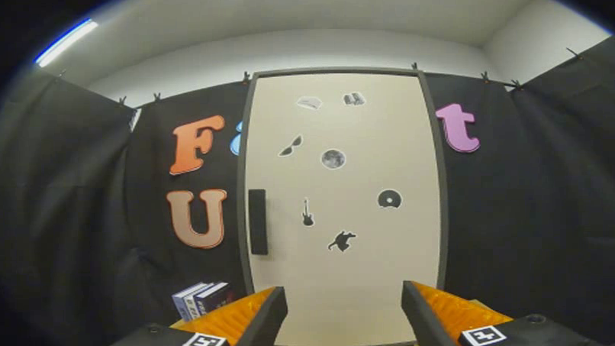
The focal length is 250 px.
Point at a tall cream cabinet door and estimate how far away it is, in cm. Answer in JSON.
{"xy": [342, 209], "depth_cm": 48.1}
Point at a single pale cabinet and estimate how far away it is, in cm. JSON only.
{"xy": [342, 278], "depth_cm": 48.1}
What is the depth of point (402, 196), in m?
0.481
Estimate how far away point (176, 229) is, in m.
1.022
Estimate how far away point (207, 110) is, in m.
1.048
